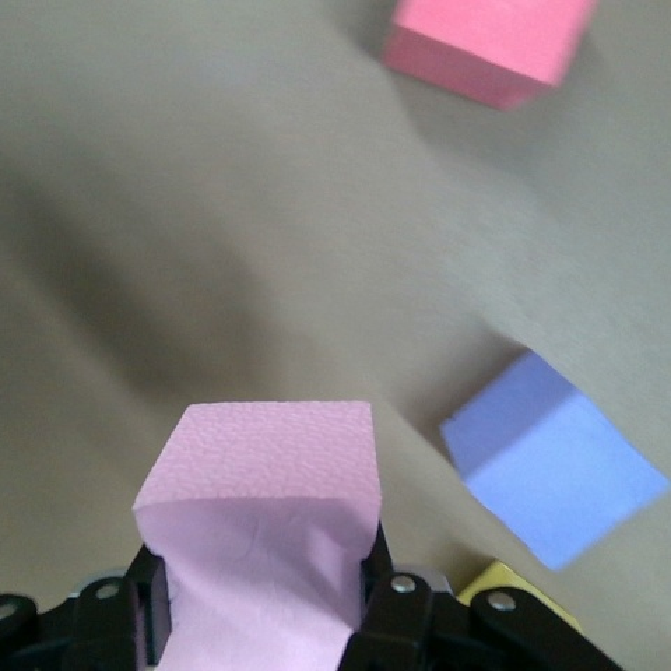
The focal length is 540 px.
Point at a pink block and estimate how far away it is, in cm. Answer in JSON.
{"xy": [256, 503], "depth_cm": 12.0}
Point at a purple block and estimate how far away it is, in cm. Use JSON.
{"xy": [540, 455], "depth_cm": 22.4}
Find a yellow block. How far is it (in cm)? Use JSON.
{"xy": [499, 573], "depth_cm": 29.6}
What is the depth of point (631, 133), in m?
0.242
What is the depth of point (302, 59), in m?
0.244
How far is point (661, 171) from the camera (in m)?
0.245
